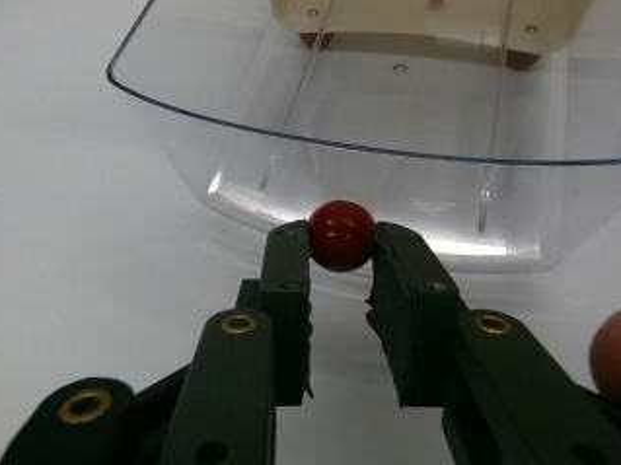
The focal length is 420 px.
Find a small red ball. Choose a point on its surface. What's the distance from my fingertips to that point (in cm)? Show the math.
Where the fingertips would meet: pixel (340, 255), depth ≈ 11.2 cm
Small red ball: pixel (339, 224), depth ≈ 10.0 cm
Ahead = object depth − fingertip depth = 10.0 − 11.2 = -1.2 cm
Right of the fingertips ≈ -0.1 cm
Down from the fingertips ≈ -0.8 cm
Straight-line distance = √(ahead² + right² + down²) = √((-1.2)² + (-0.1)² + (-0.8)²) = 1.4 cm
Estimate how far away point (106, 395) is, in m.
0.057
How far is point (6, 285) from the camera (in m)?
0.162
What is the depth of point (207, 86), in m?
0.208
